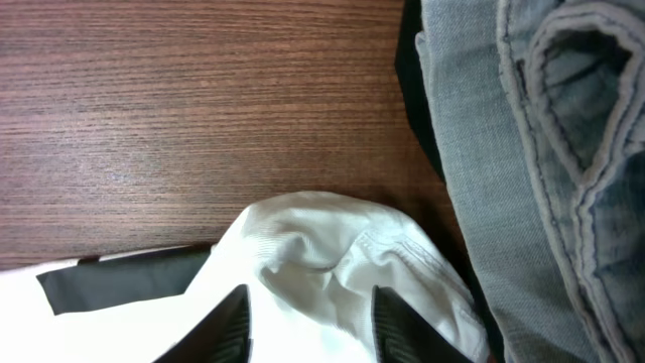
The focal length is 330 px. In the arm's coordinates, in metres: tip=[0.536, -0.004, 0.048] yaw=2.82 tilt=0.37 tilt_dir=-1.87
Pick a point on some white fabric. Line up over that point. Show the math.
White fabric: at (314, 245)
Going straight down, the gripper lands at: (320, 265)
Offset right in the picture ≈ -0.002 m
Offset up in the picture ≈ 0.008 m
Picture right, in the arm's axes = (cos(yaw), sin(yaw)) = (cos(2.82), sin(2.82)) = (-0.949, 0.316)
Picture up, in the arm's axes = (-sin(yaw), cos(yaw)) = (-0.316, -0.949)
Move = offset right * picture right + offset up * picture up = -0.002 * (-0.949, 0.316) + 0.008 * (-0.316, -0.949) = (-0.001, -0.008) m
New position = tip + move = (0.536, -0.004) + (-0.001, -0.008) = (0.535, -0.012) m
Length of the move = sqrt((-0.001)^2 + (-0.008)^2) = 0.008 m
Already lined up (within 0.02 m)? 0.008 < 0.02, so yes
